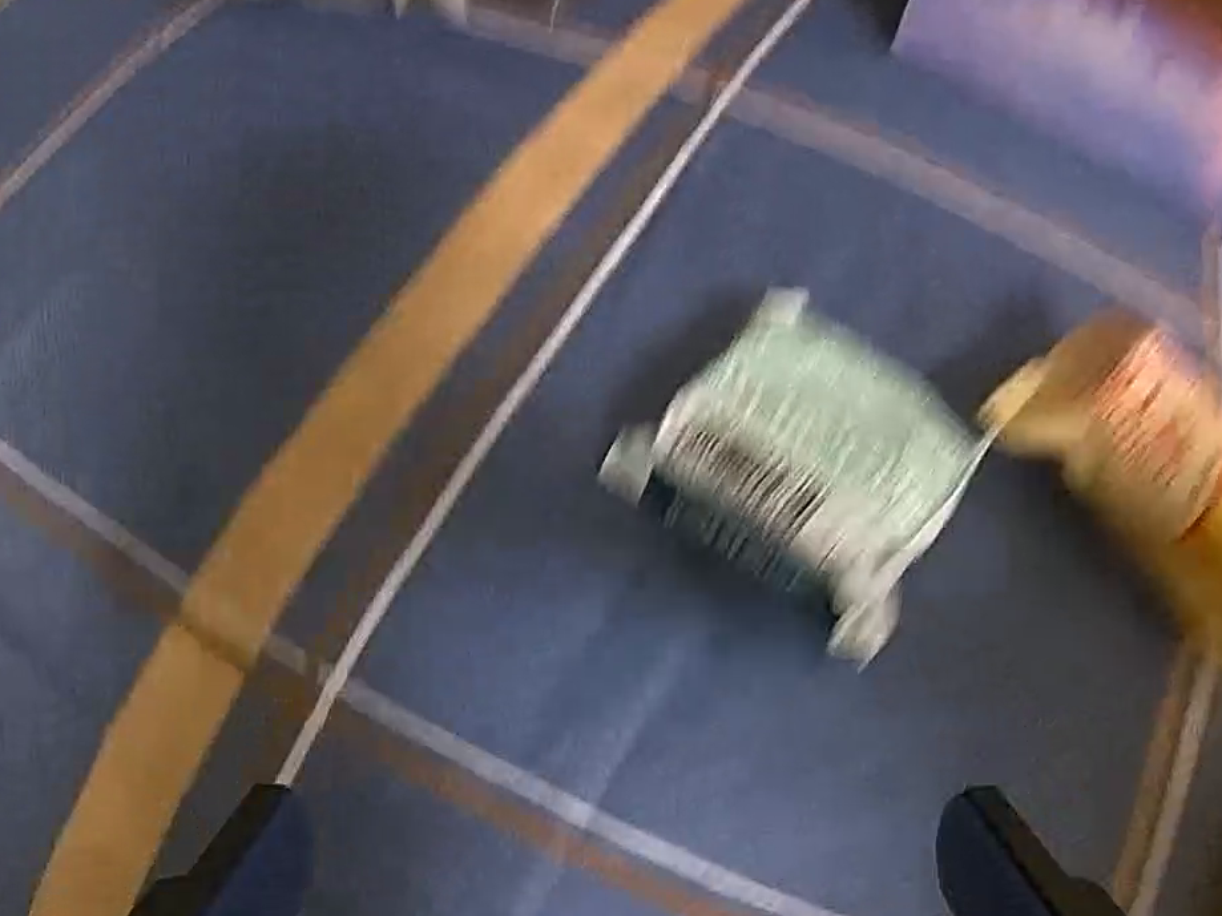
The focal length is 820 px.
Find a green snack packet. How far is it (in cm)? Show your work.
Pixel: (805, 456)
Edge pixels: (693, 379), (923, 551)
Size in pixels = sqrt((923 - 693)^2 + (551 - 379)^2) = 287 px
True size: about 6.2 cm
Depth = focal length * true size / size in pixels = 820 * 6.2 / 287 = 17.7 cm
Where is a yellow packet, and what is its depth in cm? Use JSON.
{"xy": [1137, 432], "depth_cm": 16.6}
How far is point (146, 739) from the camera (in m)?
0.163
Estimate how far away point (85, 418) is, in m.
0.190
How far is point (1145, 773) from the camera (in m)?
0.173
